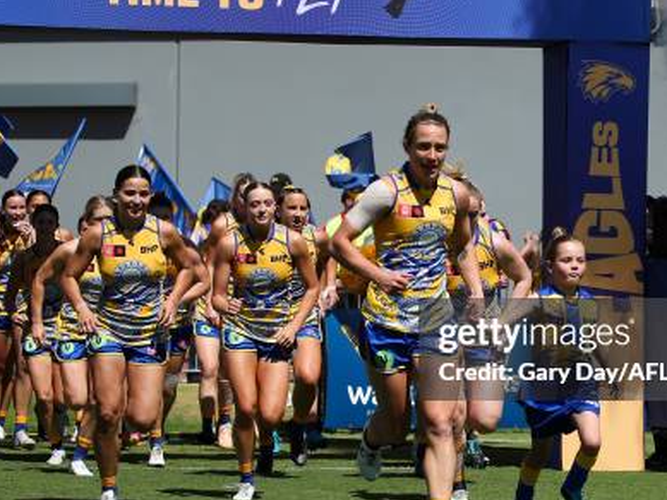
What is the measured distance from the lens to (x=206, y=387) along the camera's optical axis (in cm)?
2040

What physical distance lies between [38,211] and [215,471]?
9.81 feet

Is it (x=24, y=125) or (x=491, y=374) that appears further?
(x=24, y=125)

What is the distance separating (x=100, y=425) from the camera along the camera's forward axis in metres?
13.5

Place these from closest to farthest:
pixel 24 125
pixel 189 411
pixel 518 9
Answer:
pixel 518 9, pixel 189 411, pixel 24 125

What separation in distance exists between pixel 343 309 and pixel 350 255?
10.4m

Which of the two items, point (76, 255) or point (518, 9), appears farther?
point (518, 9)

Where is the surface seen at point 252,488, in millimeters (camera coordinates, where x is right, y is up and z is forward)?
(-517, -1533, 14775)

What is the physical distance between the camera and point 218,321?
15751mm

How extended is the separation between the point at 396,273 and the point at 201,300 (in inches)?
302

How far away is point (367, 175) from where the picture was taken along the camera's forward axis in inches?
865

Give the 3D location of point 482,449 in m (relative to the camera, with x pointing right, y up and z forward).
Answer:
(1.29, -1.72, 19.89)

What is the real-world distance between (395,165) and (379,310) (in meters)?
18.8

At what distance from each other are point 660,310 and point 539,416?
600 cm

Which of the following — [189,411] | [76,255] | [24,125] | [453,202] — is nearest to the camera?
[453,202]

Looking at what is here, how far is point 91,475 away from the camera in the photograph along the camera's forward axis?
55.2 feet

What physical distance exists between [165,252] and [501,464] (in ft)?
16.8

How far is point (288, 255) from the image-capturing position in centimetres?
1571

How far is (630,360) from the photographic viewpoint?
18.2m

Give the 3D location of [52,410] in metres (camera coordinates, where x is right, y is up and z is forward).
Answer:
(-2.27, -1.29, 18.58)

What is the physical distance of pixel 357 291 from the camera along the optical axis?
19410 mm

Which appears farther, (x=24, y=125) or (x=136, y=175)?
(x=24, y=125)

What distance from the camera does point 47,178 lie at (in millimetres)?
22437
